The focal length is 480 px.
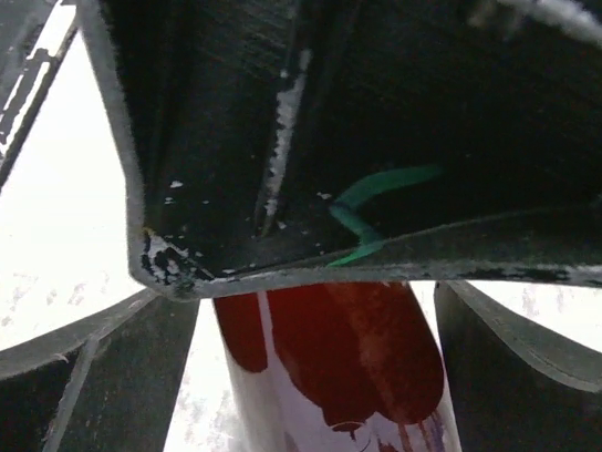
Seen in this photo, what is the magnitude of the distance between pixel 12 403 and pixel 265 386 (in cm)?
5.4

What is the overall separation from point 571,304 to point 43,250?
323mm

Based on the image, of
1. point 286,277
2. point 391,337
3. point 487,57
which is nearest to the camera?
point 487,57

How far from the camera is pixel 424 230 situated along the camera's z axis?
0.062m

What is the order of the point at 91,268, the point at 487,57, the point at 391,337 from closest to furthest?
the point at 487,57 < the point at 391,337 < the point at 91,268

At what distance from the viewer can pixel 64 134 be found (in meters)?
0.266

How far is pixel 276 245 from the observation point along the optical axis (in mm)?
74

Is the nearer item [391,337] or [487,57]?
[487,57]

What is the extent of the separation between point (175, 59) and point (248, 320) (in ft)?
0.218

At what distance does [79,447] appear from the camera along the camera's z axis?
0.276 feet

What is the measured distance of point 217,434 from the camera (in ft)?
0.858

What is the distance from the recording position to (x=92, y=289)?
259 mm

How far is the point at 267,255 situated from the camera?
0.076 m

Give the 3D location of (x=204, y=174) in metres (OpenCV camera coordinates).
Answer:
(-0.014, -0.007, 0.071)

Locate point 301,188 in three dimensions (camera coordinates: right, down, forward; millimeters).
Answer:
(0, -5, 65)

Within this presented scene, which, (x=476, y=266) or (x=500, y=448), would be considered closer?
(x=476, y=266)

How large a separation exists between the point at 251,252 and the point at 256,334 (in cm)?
3.9

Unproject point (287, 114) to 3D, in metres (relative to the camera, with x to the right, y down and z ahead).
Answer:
(-0.002, -0.013, 0.056)

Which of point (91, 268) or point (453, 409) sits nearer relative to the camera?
point (453, 409)

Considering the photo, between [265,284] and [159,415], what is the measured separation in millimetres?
63

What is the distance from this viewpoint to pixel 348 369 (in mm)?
107

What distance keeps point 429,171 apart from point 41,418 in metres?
0.067

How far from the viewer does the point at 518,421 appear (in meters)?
0.079
